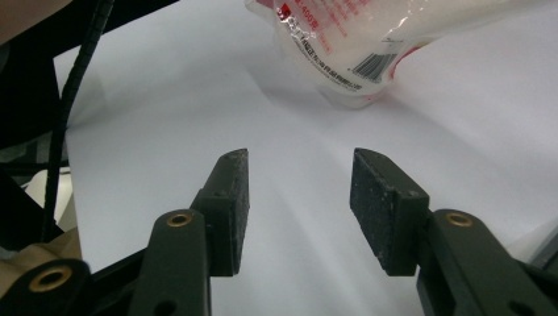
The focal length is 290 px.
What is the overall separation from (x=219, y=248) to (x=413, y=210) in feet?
0.17

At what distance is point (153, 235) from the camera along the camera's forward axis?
0.06 metres

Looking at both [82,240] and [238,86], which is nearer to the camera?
[82,240]

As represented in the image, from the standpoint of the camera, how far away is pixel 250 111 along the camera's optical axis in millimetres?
245

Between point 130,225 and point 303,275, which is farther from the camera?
point 130,225

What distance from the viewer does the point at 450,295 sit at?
0.06 meters

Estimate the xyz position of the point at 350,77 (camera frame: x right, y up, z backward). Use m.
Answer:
(0.045, 0.050, -0.178)

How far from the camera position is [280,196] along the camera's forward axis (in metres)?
0.20

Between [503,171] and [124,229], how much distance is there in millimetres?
255

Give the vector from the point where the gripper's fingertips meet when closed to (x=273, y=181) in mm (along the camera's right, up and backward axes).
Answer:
(-13, -10, -91)

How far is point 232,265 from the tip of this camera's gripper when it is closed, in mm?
48

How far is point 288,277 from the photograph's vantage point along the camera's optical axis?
0.17 meters

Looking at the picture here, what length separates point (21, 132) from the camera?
1.12 meters

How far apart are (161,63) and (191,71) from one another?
45 millimetres

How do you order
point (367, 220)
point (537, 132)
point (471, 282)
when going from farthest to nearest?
point (537, 132) > point (367, 220) > point (471, 282)

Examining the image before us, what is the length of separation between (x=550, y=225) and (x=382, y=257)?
5.50 inches

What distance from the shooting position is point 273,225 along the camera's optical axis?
185 mm

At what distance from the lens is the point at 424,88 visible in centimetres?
22.4

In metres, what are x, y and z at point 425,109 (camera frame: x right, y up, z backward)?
(0.110, 0.036, -0.212)

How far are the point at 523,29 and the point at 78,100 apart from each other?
0.42 metres

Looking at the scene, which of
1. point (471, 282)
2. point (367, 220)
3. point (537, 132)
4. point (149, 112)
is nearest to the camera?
point (471, 282)

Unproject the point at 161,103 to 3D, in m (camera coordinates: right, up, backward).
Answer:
(-0.112, 0.052, -0.272)

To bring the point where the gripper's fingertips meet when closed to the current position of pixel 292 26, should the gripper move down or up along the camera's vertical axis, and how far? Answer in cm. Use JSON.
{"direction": "up", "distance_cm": 8.4}

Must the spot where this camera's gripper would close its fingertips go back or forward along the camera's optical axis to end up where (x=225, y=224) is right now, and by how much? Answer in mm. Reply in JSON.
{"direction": "back", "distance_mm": 40}

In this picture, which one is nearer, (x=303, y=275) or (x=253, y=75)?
(x=303, y=275)

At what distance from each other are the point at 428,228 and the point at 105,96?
0.32m

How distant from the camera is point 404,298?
0.487 feet
